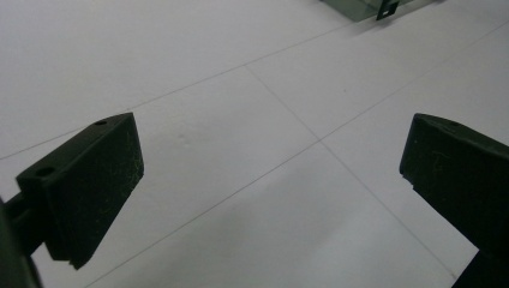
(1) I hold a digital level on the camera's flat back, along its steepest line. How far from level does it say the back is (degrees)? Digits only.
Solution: 35
